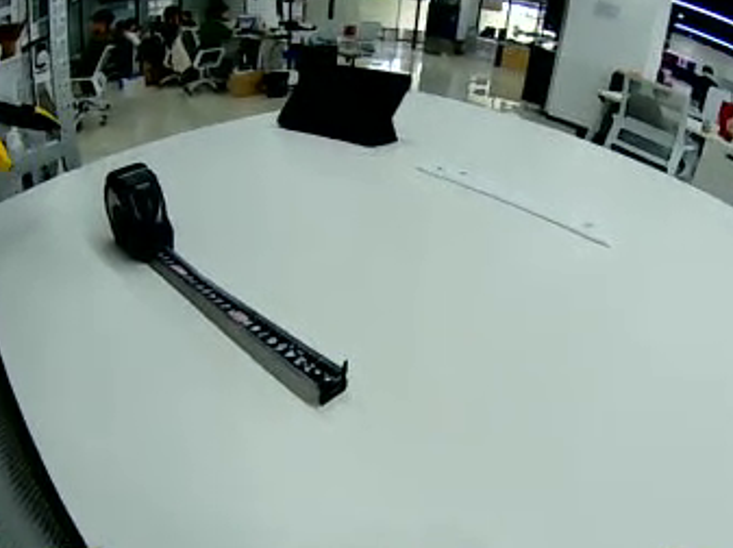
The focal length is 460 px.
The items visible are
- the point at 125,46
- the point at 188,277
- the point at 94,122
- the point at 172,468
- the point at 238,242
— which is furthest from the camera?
the point at 125,46

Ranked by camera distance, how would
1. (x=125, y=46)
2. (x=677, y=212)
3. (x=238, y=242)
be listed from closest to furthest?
(x=238, y=242), (x=677, y=212), (x=125, y=46)

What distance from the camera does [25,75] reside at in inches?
48.79

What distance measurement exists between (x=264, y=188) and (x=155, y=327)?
0.951 ft

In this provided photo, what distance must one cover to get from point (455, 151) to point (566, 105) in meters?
4.979

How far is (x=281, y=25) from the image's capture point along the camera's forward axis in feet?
17.125

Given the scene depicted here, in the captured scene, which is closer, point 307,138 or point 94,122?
point 307,138

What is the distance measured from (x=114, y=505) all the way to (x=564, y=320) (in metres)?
0.377

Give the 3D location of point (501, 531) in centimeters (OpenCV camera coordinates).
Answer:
(7.4, 13.8, 21.4)

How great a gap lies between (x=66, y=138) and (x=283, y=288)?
3.407 ft

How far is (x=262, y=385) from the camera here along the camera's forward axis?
29.6 cm

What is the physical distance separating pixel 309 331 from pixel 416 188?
333 millimetres

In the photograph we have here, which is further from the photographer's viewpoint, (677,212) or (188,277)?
(677,212)

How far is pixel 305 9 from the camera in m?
5.687

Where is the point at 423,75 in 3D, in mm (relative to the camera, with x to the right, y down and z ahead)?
(653, -2391, 5123)

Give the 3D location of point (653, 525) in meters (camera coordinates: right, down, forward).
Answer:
(0.180, 0.148, 0.213)

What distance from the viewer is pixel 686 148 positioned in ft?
8.424

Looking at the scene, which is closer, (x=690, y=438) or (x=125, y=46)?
(x=690, y=438)

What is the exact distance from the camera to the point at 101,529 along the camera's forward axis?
0.192 metres

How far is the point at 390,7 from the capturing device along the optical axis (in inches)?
228.04

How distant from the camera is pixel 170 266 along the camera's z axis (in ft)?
1.304

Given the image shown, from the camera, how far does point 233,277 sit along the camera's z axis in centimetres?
40.4

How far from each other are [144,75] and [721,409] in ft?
20.984
